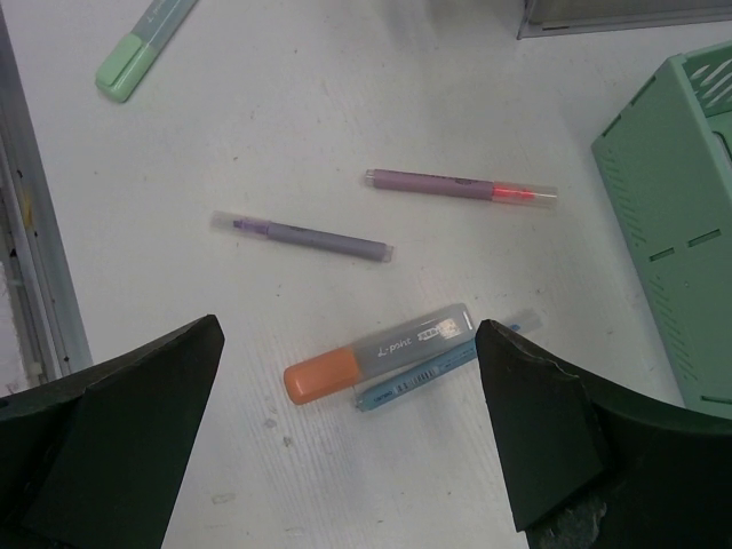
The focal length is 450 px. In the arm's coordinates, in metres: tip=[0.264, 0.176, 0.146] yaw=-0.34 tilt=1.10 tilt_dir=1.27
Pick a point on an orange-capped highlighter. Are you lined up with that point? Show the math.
Orange-capped highlighter: pixel (378, 356)
Spot straight below the gripper: (368, 351)
Error right in the image: about 0.005 m
Error up in the image: about -0.003 m
Image right, in the arm's axes = (cos(yaw), sin(yaw)) = (cos(-0.34), sin(-0.34)) = (0.943, -0.333)
Image up, in the arm's axes = (-sin(yaw), cos(yaw)) = (0.333, 0.943)
Move = error right * image right + error up * image up = 0.005 * (0.943, -0.333) + (-0.003) * (0.333, 0.943) = (0.004, -0.004) m
Target = tip + move = (0.264, 0.176) + (0.004, -0.004) = (0.268, 0.172) m
Length of the move = sqrt(0.004^2 + (-0.004)^2) = 0.006 m
Lined up (within 0.02 m)? 0.006 < 0.02, so yes
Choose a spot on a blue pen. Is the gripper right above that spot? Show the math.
Blue pen: pixel (418, 381)
Spot straight below the gripper: (368, 351)
Error right in the image: about 0.029 m
Error up in the image: about -0.017 m
Image right, in the arm's axes = (cos(yaw), sin(yaw)) = (cos(-0.34), sin(-0.34)) = (0.943, -0.333)
Image up, in the arm's axes = (-sin(yaw), cos(yaw)) = (0.333, 0.943)
Move = error right * image right + error up * image up = 0.029 * (0.943, -0.333) + (-0.017) * (0.333, 0.943) = (0.022, -0.026) m
Target = tip + move = (0.264, 0.176) + (0.022, -0.026) = (0.286, 0.150) m
Length of the move = sqrt(0.022^2 + (-0.026)^2) = 0.034 m
Lined up (within 0.02 m)? 0.034 >= 0.02, so no
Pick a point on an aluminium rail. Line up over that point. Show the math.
Aluminium rail: pixel (34, 253)
Spot straight below the gripper: (368, 351)
Error right in the image: about -0.245 m
Error up in the image: about 0.069 m
Image right, in the arm's axes = (cos(yaw), sin(yaw)) = (cos(-0.34), sin(-0.34)) = (0.943, -0.333)
Image up, in the arm's axes = (-sin(yaw), cos(yaw)) = (0.333, 0.943)
Move = error right * image right + error up * image up = -0.245 * (0.943, -0.333) + 0.069 * (0.333, 0.943) = (-0.208, 0.147) m
Target = tip + move = (0.264, 0.176) + (-0.208, 0.147) = (0.056, 0.323) m
Length of the move = sqrt((-0.208)^2 + 0.147^2) = 0.255 m
Already lined up (within 0.02 m)? 0.255 >= 0.02, so no
